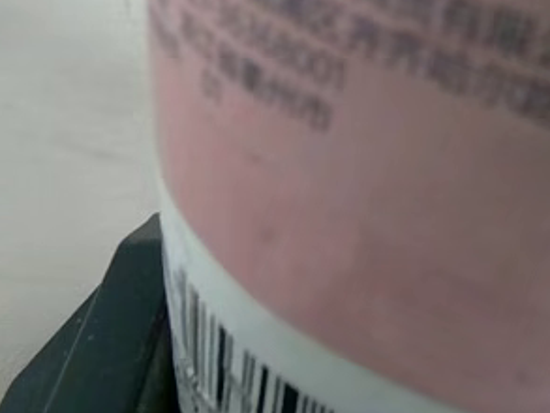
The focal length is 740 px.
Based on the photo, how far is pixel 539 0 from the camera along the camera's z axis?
0.133 feet

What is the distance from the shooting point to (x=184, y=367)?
0.063 meters

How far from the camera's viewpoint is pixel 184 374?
6.3 centimetres

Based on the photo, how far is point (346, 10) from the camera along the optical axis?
4.6 centimetres

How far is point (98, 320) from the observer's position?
0.069 m

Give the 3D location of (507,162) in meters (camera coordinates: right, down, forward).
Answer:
(0.015, -0.003, 0.045)

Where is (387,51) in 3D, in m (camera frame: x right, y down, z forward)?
(0.007, -0.010, 0.045)

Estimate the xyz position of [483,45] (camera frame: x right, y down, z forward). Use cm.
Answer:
(1.2, -1.0, 4.3)

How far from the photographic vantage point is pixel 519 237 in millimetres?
47

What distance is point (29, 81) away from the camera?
0.152 m

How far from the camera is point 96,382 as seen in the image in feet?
0.210

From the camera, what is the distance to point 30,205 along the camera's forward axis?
0.414 ft

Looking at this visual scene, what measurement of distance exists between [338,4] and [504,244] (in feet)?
0.062
